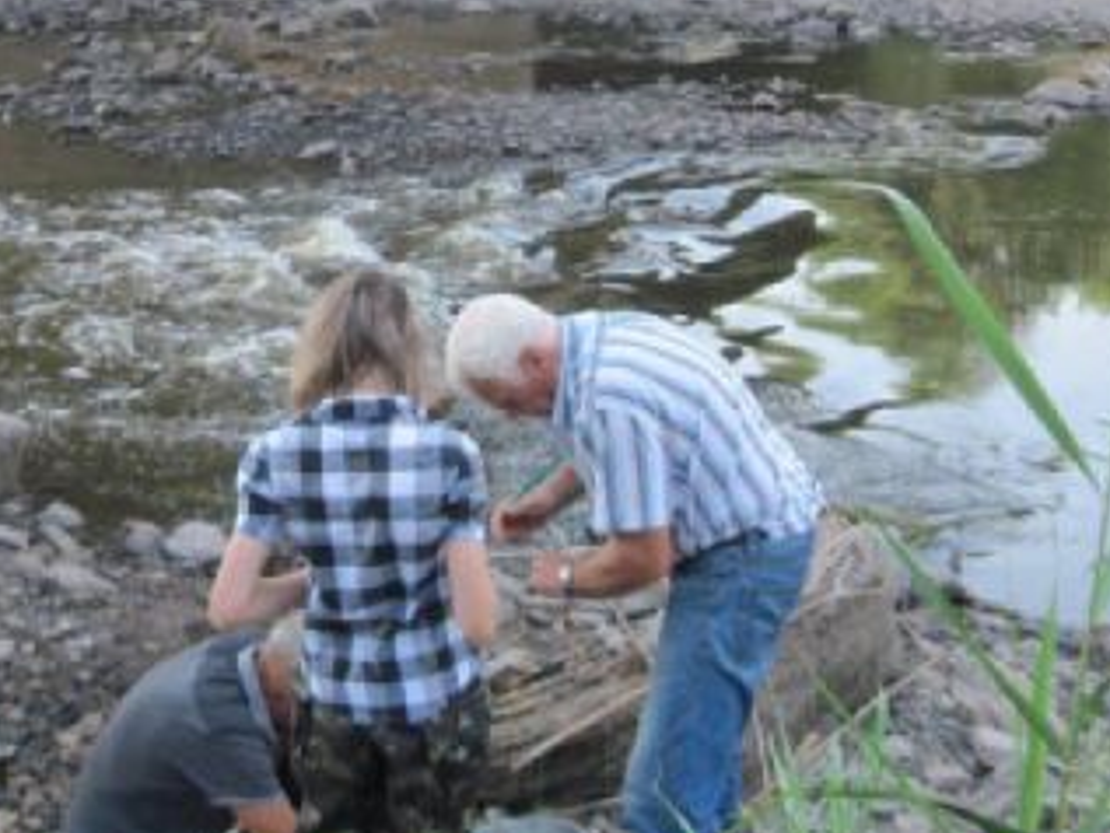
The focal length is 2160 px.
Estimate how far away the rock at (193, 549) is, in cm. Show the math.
Edge pixels: (162, 543), (225, 543)
Actual size ≈ 20.6 cm
Size in the image = 225 - 162 = 63 px
Depth = focal length · actual size / size in the image = 2160 · 20.6 / 63 = 706.3 cm
